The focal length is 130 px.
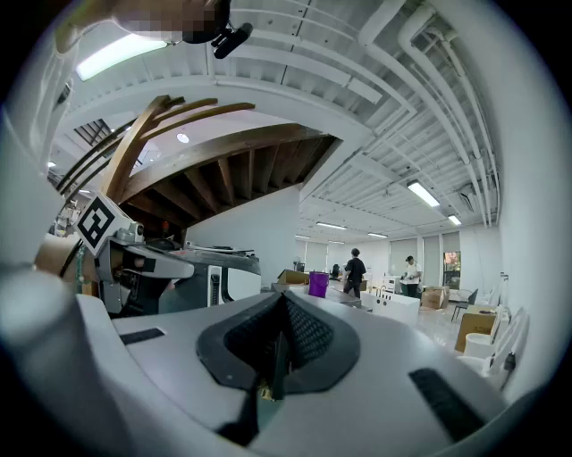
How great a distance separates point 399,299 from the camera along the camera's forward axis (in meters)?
2.392

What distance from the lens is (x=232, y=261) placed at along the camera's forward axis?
818 millimetres

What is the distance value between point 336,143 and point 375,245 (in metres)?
5.827

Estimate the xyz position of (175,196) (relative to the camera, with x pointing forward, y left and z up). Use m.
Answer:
(1.099, 1.126, 0.285)

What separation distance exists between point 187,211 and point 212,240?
640 mm

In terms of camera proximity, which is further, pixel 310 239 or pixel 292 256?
pixel 310 239

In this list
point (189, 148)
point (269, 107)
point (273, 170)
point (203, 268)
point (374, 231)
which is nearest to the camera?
point (203, 268)

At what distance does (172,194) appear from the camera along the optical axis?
3.377 ft

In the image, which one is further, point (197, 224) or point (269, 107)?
point (197, 224)

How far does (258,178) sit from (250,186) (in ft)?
0.524

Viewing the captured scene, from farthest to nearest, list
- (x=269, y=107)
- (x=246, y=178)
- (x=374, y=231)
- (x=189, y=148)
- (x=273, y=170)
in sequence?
(x=374, y=231), (x=273, y=170), (x=246, y=178), (x=269, y=107), (x=189, y=148)

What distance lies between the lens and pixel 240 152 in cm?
96.9

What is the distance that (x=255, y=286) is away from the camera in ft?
2.789

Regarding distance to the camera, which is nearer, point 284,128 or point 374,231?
point 284,128

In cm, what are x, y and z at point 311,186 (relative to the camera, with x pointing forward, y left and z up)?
(238.2, -42.4, 71.7)

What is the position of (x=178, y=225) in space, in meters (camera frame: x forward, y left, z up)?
(1.703, 1.662, -0.002)

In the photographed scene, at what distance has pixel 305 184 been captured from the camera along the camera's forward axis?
2.395m

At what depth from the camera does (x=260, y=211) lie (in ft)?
7.251

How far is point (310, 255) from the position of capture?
6095 millimetres

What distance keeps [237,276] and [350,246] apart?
6356 mm

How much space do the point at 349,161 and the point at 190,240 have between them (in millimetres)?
2525

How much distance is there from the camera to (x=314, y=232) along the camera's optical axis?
18.254 feet

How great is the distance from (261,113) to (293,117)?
1.011 feet
